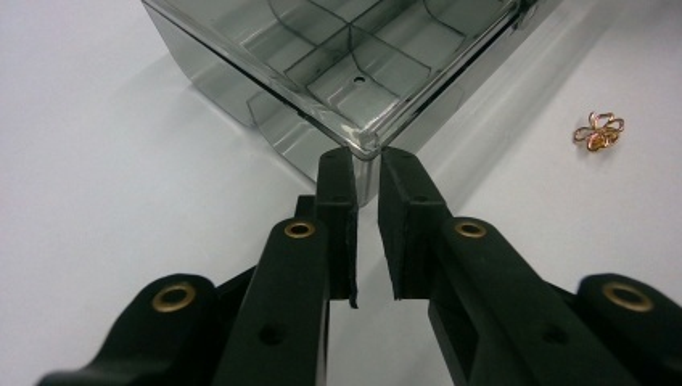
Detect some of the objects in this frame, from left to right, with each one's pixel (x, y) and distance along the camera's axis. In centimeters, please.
- clear plastic organizer box: [314, 78], 16.7 cm
- gold wire flower: [597, 137], 15.2 cm

